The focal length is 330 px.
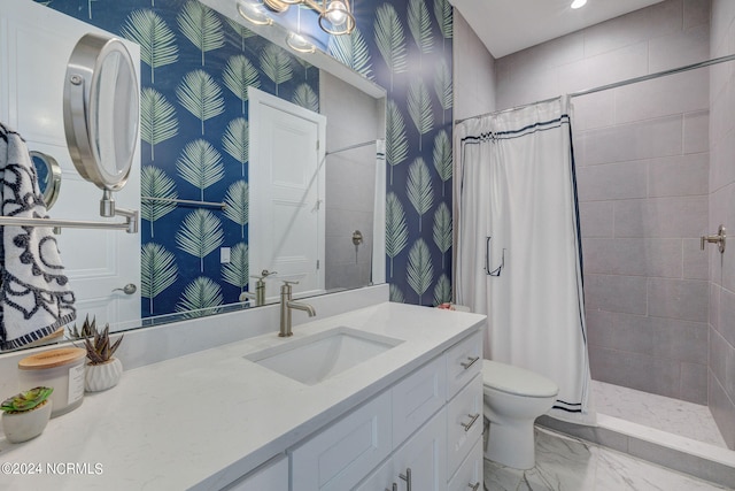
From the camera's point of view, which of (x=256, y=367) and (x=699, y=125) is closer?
(x=256, y=367)

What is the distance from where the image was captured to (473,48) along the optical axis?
2.55 metres

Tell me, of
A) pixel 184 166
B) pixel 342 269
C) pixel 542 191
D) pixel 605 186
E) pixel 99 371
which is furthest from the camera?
pixel 605 186

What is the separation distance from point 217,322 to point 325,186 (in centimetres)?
69

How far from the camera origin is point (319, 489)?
0.61 meters

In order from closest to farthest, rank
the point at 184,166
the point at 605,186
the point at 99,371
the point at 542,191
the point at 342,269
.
the point at 99,371 → the point at 184,166 → the point at 342,269 → the point at 542,191 → the point at 605,186

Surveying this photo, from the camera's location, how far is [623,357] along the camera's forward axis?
7.73 feet

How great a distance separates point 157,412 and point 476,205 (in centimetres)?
201

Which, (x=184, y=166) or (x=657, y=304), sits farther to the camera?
(x=657, y=304)

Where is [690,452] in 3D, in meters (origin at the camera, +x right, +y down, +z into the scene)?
(1.51, 0.96, 1.53)

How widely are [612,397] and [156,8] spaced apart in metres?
3.10

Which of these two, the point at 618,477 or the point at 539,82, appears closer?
the point at 618,477

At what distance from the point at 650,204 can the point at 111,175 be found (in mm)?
2936

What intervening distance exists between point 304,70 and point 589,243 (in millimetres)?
2369

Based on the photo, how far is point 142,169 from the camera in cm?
85

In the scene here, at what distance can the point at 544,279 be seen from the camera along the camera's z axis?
74.8 inches

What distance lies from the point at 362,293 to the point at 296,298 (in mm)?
364

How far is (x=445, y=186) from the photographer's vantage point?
2219 millimetres

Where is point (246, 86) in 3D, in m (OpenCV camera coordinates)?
(-0.40, -0.53, 1.09)

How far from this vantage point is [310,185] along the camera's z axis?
4.35 feet

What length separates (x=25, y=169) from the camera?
58 centimetres

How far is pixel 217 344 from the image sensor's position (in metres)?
0.98

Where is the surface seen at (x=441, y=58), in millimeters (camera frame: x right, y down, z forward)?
(487, -1231, 2150)
